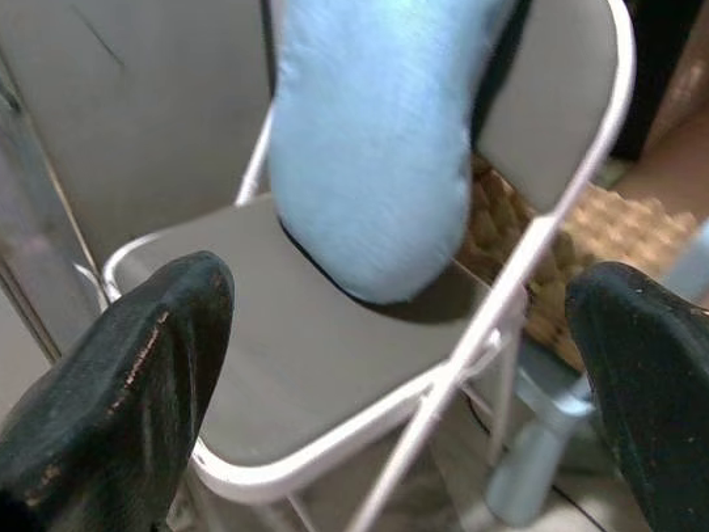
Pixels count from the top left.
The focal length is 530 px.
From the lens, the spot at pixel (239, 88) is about 34.6 inches away.
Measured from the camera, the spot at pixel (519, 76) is 18.3 inches away.
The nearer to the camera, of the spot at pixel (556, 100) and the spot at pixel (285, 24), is the spot at pixel (556, 100).
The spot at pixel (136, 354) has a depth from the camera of 2.6 inches.
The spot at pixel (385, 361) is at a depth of 21.2 inches.
